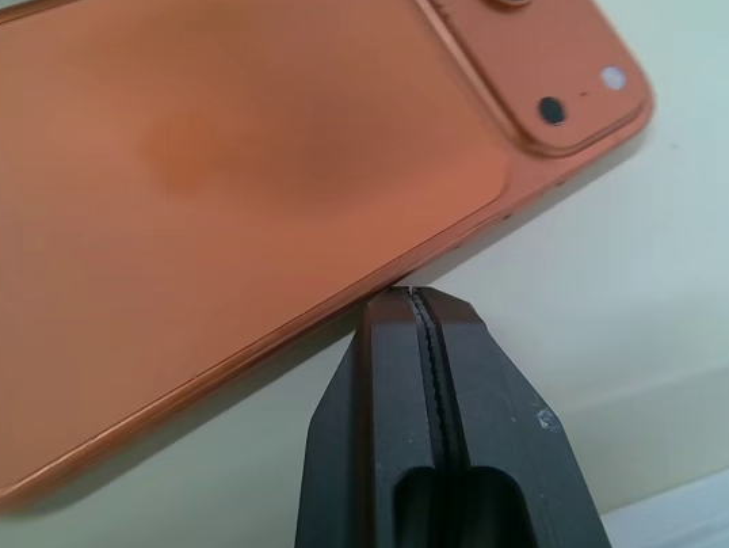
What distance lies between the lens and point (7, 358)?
7.8 centimetres

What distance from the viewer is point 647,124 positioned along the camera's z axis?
11.9 centimetres

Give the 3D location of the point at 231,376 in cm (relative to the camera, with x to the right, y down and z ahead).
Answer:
(-2.1, 1.6, 8.4)

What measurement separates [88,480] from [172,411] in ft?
0.055

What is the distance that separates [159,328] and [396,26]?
76 millimetres

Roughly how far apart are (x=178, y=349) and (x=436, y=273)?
0.164 feet

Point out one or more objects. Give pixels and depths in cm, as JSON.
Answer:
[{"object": "phone", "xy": [207, 189], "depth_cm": 9.1}]

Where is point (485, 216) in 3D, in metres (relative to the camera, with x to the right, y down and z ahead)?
(0.023, -0.011, 0.103)

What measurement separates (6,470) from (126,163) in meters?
0.050

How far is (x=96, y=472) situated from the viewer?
83 millimetres

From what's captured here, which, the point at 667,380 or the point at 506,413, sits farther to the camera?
the point at 667,380

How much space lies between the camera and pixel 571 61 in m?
0.114

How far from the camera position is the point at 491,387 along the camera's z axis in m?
0.066

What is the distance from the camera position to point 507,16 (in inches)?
4.48

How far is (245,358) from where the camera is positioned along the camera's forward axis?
0.085m

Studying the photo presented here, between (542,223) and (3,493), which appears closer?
(3,493)

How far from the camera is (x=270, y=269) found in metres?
0.089
